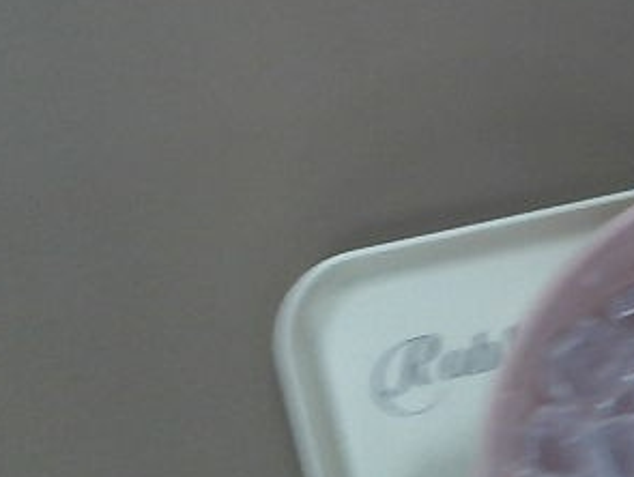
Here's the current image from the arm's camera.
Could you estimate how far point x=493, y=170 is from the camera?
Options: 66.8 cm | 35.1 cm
35.1 cm
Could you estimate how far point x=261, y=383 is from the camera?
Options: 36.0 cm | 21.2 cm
36.0 cm
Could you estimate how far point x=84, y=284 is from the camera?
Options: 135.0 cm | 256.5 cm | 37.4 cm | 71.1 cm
37.4 cm
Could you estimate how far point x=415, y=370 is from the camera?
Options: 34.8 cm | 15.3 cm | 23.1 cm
34.8 cm
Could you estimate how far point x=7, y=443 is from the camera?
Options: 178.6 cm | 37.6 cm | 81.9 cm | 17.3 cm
37.6 cm
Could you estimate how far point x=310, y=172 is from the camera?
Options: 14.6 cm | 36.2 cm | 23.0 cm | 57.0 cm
36.2 cm
